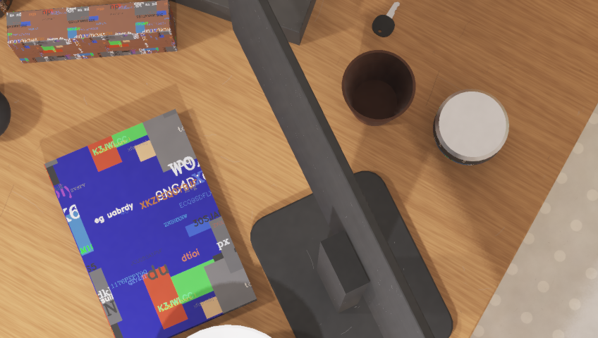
Work out how far the spot at [6, 192] is from the camera's viewpoint. I need it in m.
=> ~1.59 m
At what distance from the camera does the book located at [149, 231] appear in m?
=> ~1.56 m
Let me know the depth of the key located at [385, 22]. I need it in m.
=> ~1.62 m
Check: the cup located at [378, 86] nearer than 3 m to camera? Answer yes or no.
=> yes
Work out how far the can located at [470, 127] is from the camera's viewpoint. I need it in m.
=> ~1.57 m
depth of the spot at [247, 125]
I need it in m.
=> ~1.60 m
So how far away from us is the spot at [472, 98] in this picture in m?
=> ~1.57 m
Would the spot at [453, 17] be more than 0.9 m from the camera in this shot? Answer yes or no.
=> yes
